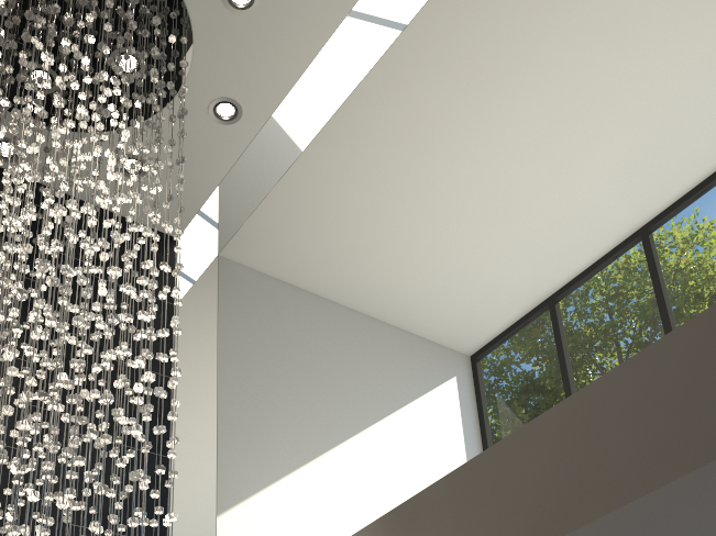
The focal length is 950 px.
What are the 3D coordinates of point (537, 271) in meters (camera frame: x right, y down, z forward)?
(1.29, 0.03, 7.03)

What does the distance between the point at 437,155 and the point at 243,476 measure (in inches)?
90.2

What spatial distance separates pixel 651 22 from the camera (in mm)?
5531

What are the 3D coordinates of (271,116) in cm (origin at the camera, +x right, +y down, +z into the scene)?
(-50, -83, 585)

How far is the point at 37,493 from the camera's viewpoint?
312cm

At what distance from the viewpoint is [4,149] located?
597 cm

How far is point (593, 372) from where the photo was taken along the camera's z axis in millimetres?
6603

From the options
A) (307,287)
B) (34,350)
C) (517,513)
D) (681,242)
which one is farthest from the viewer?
(307,287)

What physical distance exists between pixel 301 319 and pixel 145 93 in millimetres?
1899

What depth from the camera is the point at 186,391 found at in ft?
19.1

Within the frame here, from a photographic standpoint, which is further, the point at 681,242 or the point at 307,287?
the point at 307,287

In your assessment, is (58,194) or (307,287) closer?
(58,194)

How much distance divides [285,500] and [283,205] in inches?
74.7

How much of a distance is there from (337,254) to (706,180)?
8.06 feet

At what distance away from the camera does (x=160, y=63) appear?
5.52 meters

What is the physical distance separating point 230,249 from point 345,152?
1.13 m

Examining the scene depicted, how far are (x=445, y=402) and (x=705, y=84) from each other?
110 inches

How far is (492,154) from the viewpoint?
6.16 metres

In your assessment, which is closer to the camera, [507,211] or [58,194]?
[58,194]

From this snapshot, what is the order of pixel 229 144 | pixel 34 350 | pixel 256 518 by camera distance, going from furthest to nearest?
pixel 229 144 > pixel 256 518 > pixel 34 350

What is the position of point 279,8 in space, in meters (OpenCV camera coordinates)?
(-0.40, -1.28, 5.33)

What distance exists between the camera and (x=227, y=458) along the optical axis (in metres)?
5.71

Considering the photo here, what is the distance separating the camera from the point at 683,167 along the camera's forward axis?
20.8 feet
